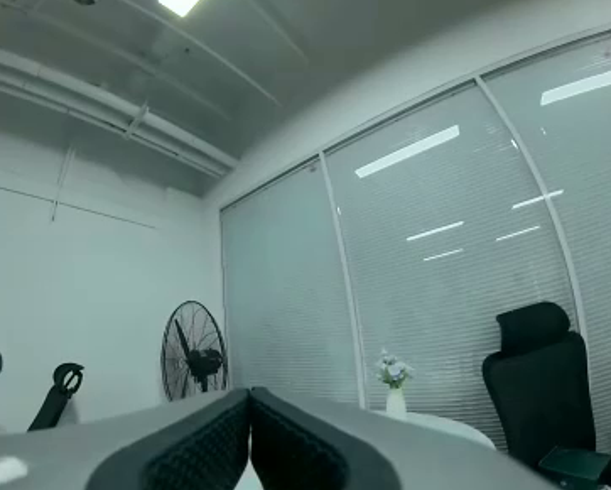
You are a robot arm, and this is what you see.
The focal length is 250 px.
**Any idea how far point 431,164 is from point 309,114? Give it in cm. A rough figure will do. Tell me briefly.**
~105 cm

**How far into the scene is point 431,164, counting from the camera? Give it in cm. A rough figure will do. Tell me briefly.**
Estimated at 142 cm.

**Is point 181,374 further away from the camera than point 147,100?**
nope

